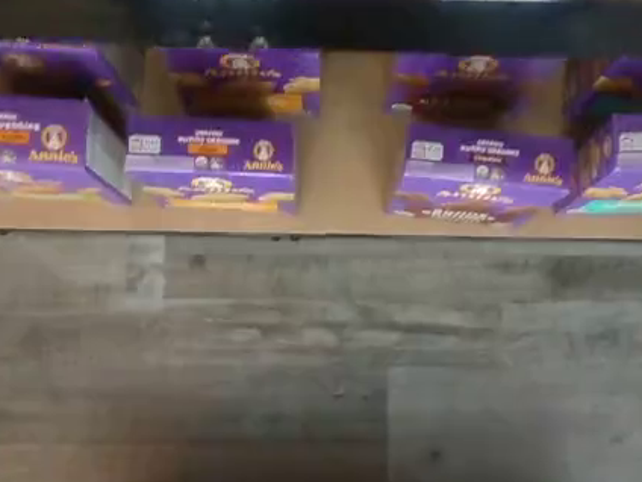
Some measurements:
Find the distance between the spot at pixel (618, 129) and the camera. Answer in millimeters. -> About 765 millimeters.
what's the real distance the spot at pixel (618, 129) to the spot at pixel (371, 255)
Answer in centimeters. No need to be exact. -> ~33 centimeters
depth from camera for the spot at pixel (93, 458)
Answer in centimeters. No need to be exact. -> I'd estimate 98 centimeters.
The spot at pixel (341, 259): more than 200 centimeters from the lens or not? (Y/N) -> N.
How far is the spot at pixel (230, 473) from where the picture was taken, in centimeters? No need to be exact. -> I'd estimate 98 centimeters.
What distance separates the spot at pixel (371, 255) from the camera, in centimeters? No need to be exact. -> I'd estimate 101 centimeters.
